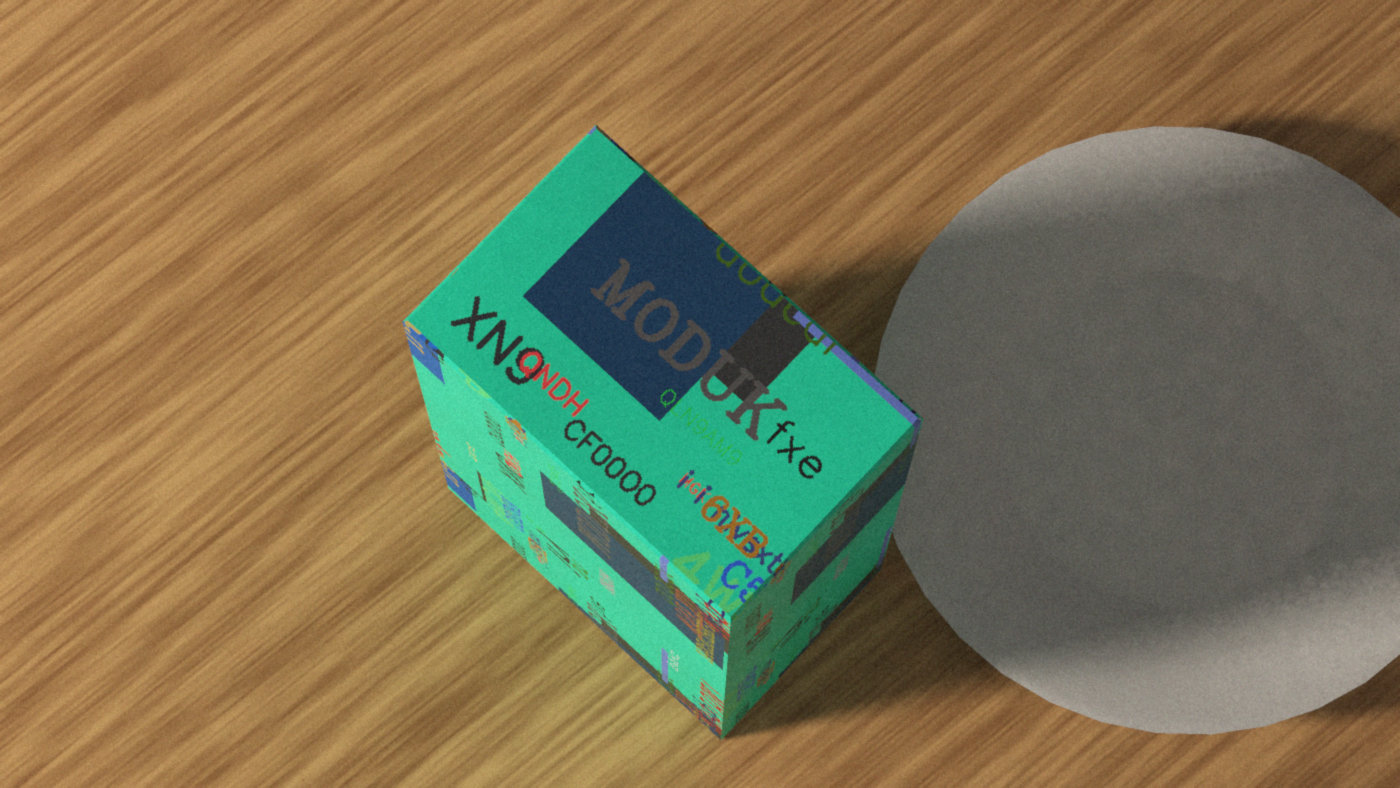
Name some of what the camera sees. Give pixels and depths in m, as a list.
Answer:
- plate [1160,429]: 0.962 m

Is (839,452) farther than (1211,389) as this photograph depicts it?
No

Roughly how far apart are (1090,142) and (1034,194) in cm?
1.9

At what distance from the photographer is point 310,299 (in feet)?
3.192

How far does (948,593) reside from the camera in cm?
93.9

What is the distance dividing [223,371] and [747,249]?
13.6cm

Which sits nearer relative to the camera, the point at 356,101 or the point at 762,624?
the point at 762,624

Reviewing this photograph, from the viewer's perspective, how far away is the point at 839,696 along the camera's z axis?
0.950 metres

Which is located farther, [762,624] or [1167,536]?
[1167,536]

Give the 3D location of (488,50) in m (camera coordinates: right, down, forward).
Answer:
(-0.054, -0.088, 0.988)

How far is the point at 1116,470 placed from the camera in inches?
37.79

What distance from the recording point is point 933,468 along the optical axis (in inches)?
37.41

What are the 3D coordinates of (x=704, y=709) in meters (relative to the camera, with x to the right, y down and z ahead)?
(0.001, 0.076, 0.924)

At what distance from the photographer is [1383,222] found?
96.1 centimetres

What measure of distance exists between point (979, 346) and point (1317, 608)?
10.6 cm

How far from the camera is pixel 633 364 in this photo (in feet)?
2.612

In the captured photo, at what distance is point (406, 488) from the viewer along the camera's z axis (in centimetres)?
96.2

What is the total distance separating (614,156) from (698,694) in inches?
6.32
